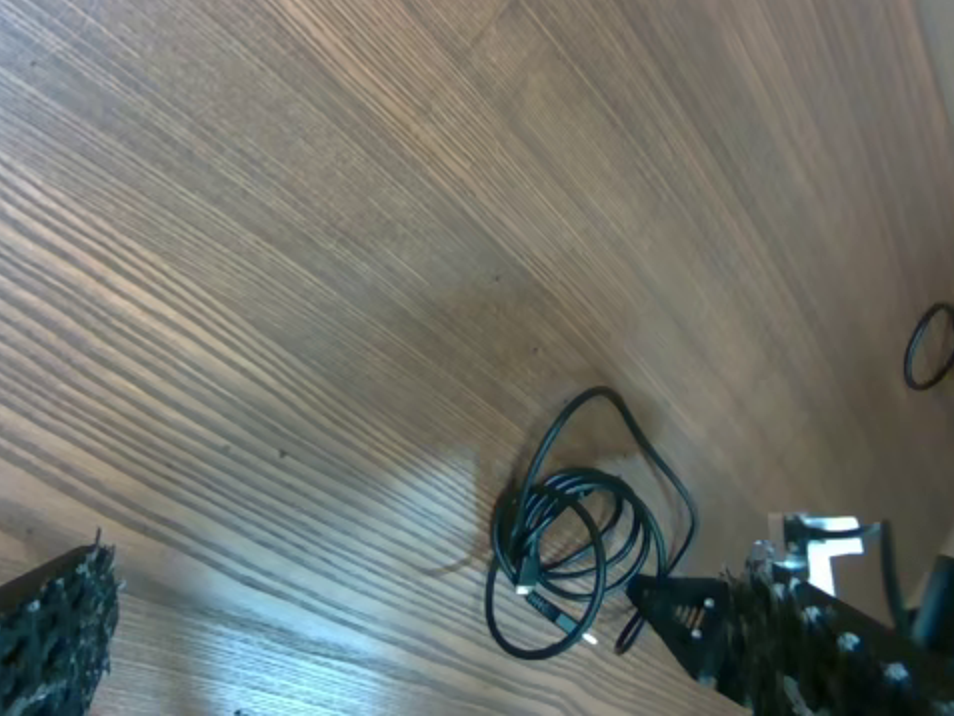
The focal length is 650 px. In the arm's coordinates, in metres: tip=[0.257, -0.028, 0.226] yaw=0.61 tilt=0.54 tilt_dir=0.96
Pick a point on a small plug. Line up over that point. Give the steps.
Small plug: pixel (545, 607)
Where the gripper would land: (174, 301)
Offset right in the picture ~ 0.238 m
Offset up in the picture ~ -0.255 m
Picture right, in the arm's axes = (cos(yaw), sin(yaw)) = (cos(0.61), sin(0.61)) = (0.820, 0.573)
Picture up, in the arm's axes = (-sin(yaw), cos(yaw)) = (-0.573, 0.820)
Move = offset right * picture right + offset up * picture up = 0.238 * (0.820, 0.573) + (-0.255) * (-0.573, 0.820) = (0.341, -0.073) m
New position = tip + move = (0.257, -0.028) + (0.341, -0.073) = (0.598, -0.101) m
Length of the move = sqrt(0.341**2 + (-0.073)**2) = 0.349 m
Lined up already (within 0.02 m)? 0.349 >= 0.02, so no
